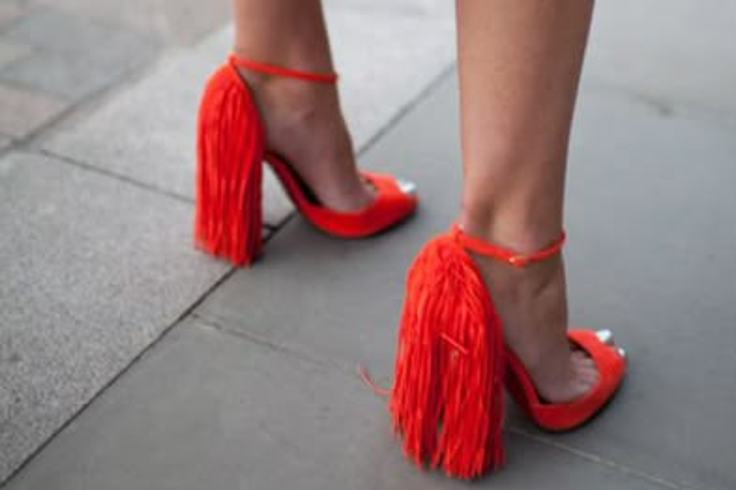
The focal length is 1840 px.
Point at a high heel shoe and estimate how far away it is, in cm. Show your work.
Pixel: (474, 363)
Opposite edges: (439, 238), (502, 462)
Apparent size = √((502 - 439)² + (462 - 238)²) = 233 px
Real size ≈ 15.0 cm
Distance from the camera = focal length · real size / apparent size = 1840 · 15.0 / 233 = 118.5 cm
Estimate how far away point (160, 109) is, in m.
1.62
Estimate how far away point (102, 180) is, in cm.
149.4
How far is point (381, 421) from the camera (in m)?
1.23
